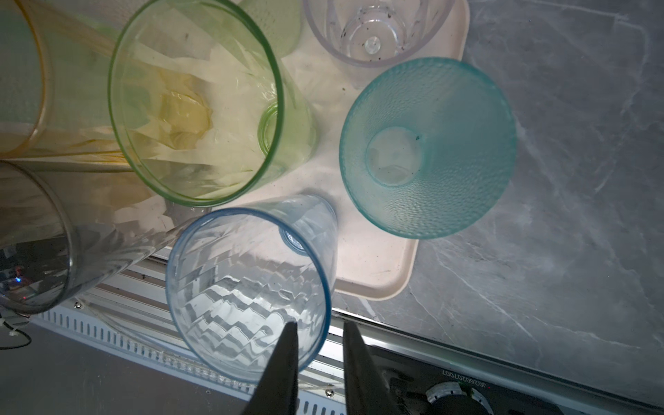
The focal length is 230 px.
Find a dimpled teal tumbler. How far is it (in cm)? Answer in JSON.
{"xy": [427, 147], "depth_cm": 11.3}
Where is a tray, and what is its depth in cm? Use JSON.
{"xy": [377, 255], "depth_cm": 23.9}
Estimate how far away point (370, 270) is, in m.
0.242
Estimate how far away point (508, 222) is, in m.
0.216
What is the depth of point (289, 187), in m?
0.243
